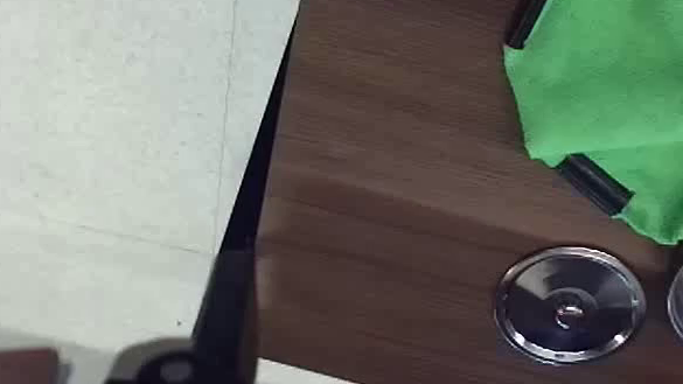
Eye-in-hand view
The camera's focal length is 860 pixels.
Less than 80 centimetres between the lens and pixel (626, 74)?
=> yes
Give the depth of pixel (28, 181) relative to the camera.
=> approximately 147.9 centimetres
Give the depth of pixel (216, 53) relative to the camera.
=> approximately 128.9 centimetres
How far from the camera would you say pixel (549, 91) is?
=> approximately 49.6 centimetres
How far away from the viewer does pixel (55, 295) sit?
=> approximately 160.8 centimetres
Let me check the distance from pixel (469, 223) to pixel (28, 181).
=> approximately 111.1 centimetres
